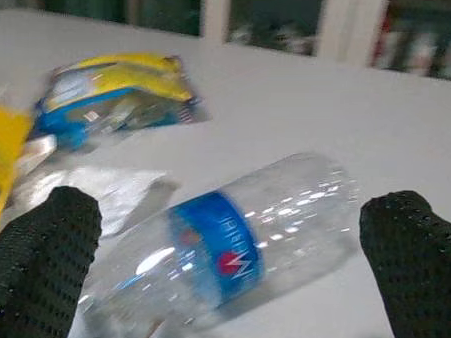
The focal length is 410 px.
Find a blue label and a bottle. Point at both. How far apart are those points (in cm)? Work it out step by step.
Blue label: pixel (215, 226), depth ≈ 17.6 cm
Bottle: pixel (268, 229), depth ≈ 18.4 cm
Offset in the image plane ≈ 2.4 cm
Depth offset = 18.4 - 17.6 = 0.8 cm
Distance = √(offset in the image plane² + depth offset²) = √(2.4² + 0.8²) = 2.5 cm
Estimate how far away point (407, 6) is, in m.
0.90
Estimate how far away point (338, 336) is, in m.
0.18
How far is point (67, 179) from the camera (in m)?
0.26
